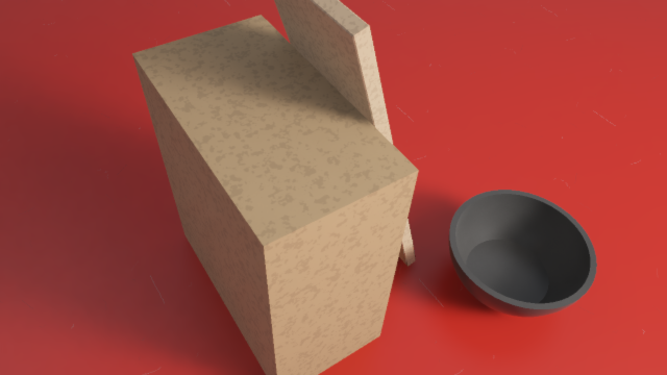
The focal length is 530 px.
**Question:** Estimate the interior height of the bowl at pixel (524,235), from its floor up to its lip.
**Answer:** 32 millimetres.

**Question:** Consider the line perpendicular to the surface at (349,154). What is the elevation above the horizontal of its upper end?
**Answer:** 90°.

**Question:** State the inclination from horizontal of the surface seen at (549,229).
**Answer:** 68°.

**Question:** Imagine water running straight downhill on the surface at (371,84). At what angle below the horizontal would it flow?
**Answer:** 89°.

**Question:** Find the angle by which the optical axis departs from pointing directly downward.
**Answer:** 41°.

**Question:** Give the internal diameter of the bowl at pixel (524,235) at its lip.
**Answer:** 81 millimetres.

